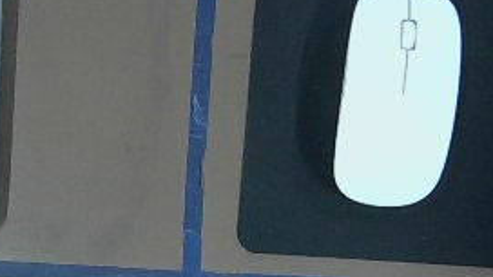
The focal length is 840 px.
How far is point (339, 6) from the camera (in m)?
0.440
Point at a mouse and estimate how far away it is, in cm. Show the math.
Pixel: (403, 60)
Endpoints: (343, 88), (458, 103)
Apparent size = sqrt((458 - 343)**2 + (103 - 88)**2) = 116 px
True size ~ 5.9 cm
Depth = focal length * true size / apparent size = 840 * 5.9 / 116 = 42.7 cm
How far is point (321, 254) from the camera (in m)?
0.456
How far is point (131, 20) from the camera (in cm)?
43.8
